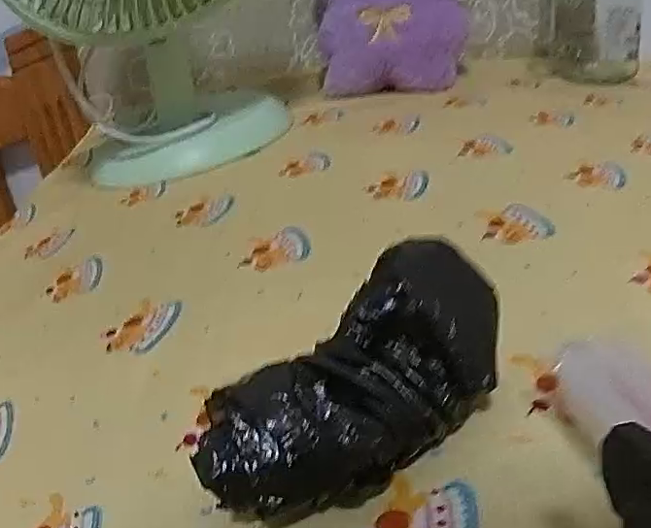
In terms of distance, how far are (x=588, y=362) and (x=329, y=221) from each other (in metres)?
0.181

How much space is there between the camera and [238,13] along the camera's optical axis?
59.5cm

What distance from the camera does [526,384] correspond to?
0.187m

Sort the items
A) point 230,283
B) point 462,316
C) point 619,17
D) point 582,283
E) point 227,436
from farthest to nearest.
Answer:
point 619,17 > point 230,283 > point 582,283 > point 462,316 > point 227,436

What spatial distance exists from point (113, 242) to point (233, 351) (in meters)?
0.158

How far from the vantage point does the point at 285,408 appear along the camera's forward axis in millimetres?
153

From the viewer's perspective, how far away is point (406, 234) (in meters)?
0.289

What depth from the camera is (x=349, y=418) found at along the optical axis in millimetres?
155

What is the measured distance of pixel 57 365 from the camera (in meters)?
0.247

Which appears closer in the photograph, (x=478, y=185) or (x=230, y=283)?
(x=230, y=283)

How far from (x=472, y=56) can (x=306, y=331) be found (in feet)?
1.598

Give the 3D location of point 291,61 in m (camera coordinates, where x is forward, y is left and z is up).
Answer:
(0.621, 0.043, 0.219)

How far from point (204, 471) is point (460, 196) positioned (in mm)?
219

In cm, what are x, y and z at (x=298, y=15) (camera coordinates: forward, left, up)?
(59.7, 3.8, 26.4)

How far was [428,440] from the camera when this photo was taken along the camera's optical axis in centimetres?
16.1

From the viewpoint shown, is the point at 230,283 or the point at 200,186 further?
the point at 200,186

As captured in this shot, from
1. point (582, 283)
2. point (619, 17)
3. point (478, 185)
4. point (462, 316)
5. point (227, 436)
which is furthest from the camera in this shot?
point (619, 17)

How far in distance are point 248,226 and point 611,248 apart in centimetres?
18.8

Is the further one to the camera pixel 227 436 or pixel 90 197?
pixel 90 197

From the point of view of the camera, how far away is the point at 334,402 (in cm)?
15.8

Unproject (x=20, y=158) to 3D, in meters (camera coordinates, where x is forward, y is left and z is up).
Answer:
(0.651, 0.370, 0.141)

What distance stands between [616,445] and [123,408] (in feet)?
0.582

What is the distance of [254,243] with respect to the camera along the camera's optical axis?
308 mm
